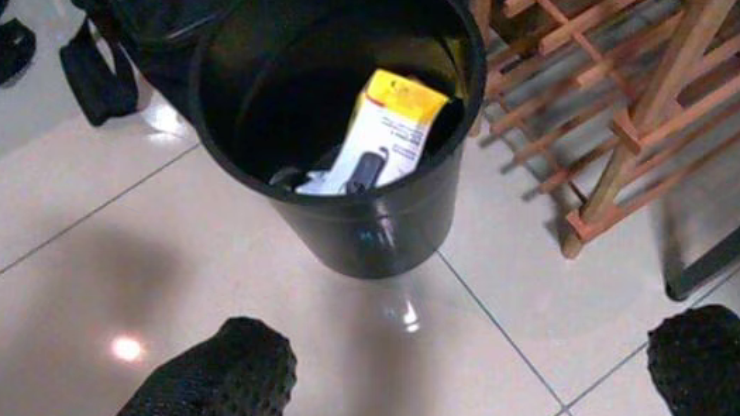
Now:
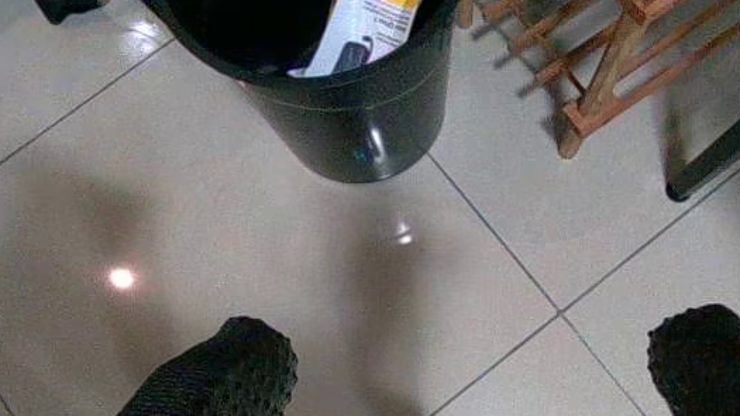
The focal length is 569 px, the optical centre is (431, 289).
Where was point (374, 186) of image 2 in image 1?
[385, 281]
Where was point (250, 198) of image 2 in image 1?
[266, 289]
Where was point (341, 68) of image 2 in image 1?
[359, 174]
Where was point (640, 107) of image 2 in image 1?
[638, 214]
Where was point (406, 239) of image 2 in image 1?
[414, 330]
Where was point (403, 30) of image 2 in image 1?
[417, 143]
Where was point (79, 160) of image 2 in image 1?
[106, 249]
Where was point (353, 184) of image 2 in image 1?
[364, 278]
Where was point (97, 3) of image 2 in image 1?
[136, 109]
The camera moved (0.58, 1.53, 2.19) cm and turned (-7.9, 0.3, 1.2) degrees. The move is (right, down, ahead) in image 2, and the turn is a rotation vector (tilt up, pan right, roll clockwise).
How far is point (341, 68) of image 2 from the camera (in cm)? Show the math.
Same point in image 1: (359, 174)
Lens distortion: small
Without the rotation = (359, 174) rotated by (7.9, -0.3, -1.2) degrees = (350, 91)
Parallax in y = 91 - 68 = 23 px
Pixels from centre = 91 - 289 = -198 px
Depth = (focal length * move down - pixels from centre * move ahead) / parallax = (569 * 1.53 - (-198) * 2.19) / 23 = (870.57 - (-433.62)) / 23 = 1304.19 / 23 = 56.7 cm
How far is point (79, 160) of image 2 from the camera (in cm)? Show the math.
Same point in image 1: (106, 249)
Lens distortion: small
Without the rotation = (106, 249) rotated by (7.9, -0.3, -1.2) degrees = (94, 176)
Parallax in y = 176 - 160 = 16 px
Pixels from centre = 176 - 289 = -113 px
Depth = (focal length * move down - pixels from centre * move ahead) / parallax = (569 * 1.53 - (-113) * 2.19) / 16 = (870.57 - (-247.47)) / 16 = 1118.04 / 16 = 69.9 cm
